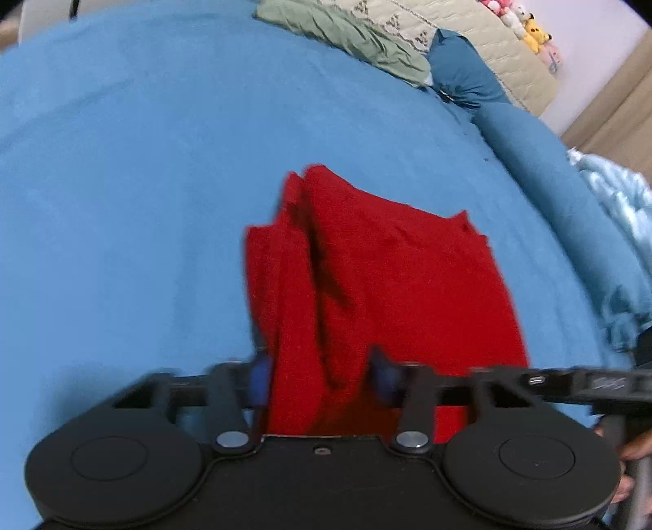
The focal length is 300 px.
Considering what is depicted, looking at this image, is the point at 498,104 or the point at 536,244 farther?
the point at 498,104

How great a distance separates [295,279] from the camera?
0.167 m

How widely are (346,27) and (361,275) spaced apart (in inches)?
40.66

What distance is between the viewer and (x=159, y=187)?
0.169 metres

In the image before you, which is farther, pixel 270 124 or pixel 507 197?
pixel 507 197

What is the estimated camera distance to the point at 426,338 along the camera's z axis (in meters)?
0.179

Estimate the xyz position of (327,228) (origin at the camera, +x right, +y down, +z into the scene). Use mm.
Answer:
(3, -35, 188)

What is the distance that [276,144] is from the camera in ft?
0.850

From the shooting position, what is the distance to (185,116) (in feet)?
0.735

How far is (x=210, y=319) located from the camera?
0.142 metres

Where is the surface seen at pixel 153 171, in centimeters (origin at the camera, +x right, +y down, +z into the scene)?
(-11.8, -7.8, 17.4)

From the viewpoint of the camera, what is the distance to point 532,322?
1.001ft

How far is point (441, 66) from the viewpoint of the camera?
100.1 centimetres

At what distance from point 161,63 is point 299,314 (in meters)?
0.371

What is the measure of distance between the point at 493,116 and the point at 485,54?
0.612 m

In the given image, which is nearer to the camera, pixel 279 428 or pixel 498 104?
pixel 279 428

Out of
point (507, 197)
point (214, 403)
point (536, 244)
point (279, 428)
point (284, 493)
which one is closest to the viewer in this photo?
point (284, 493)

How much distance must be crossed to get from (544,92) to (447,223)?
5.723 feet

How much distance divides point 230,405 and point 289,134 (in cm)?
27.7

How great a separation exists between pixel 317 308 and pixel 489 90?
1443 millimetres

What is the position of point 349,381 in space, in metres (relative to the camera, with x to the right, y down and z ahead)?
(0.012, 0.046, 0.137)

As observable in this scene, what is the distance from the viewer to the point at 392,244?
0.694 feet

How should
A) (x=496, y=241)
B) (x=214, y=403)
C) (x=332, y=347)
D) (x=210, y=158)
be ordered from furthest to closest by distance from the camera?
1. (x=496, y=241)
2. (x=210, y=158)
3. (x=332, y=347)
4. (x=214, y=403)
